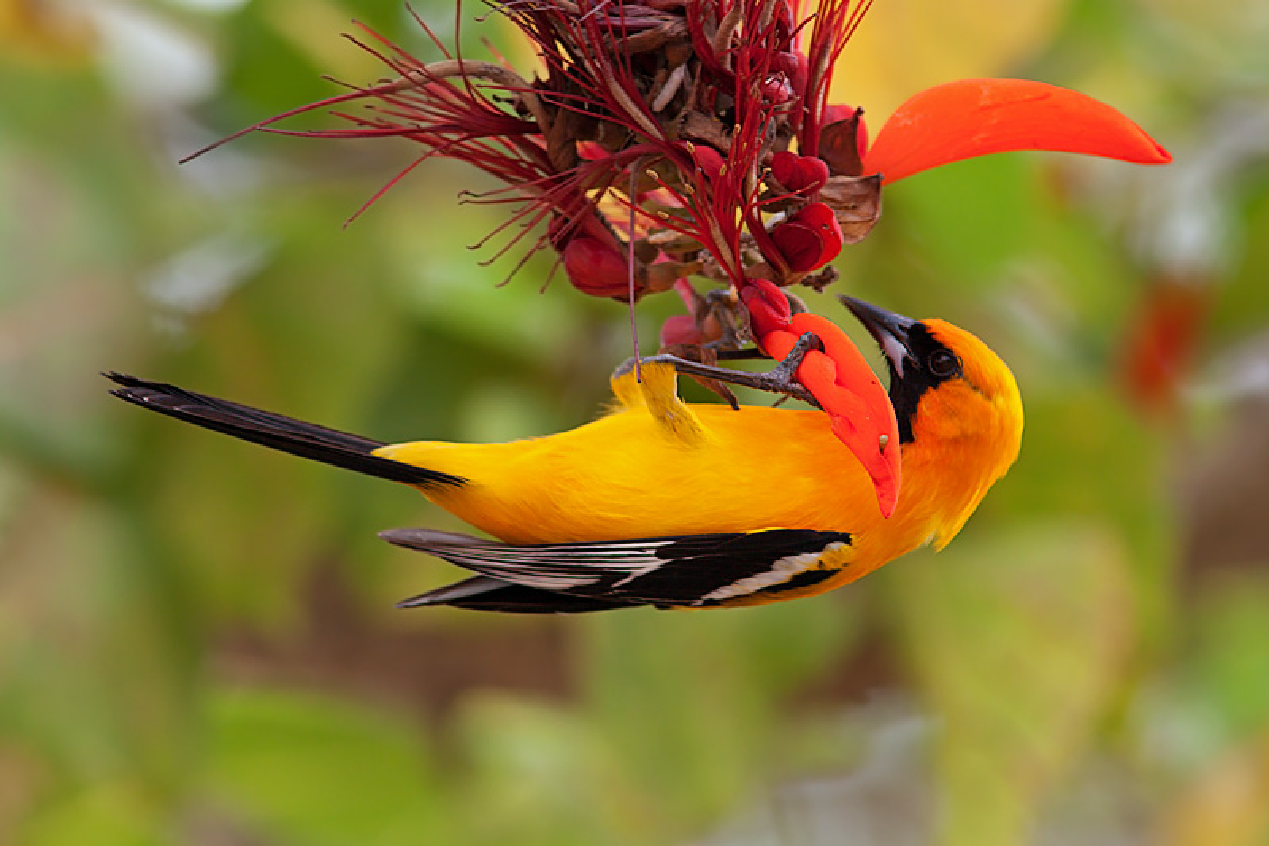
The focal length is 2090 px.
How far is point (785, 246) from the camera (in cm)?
43.4
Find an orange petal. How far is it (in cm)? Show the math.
Pixel: (1003, 127)
Endpoints: (879, 134), (1165, 149)
Span in the image = √((1165 - 879)² + (149 - 134)²) = 286 px
Actual span ≈ 5.8 cm
Depth = focal length · actual span / span in the image = 2090 · 5.8 / 286 = 42.4 cm
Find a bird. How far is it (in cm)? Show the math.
Pixel: (678, 481)
Endpoints: (126, 399), (1014, 456)
Span in the image = √((1014 - 126)² + (456 - 399)²) = 890 px
Actual span ≈ 20.4 cm
Depth = focal length · actual span / span in the image = 2090 · 20.4 / 890 = 47.9 cm
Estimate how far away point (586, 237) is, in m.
0.455
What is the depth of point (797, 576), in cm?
47.9
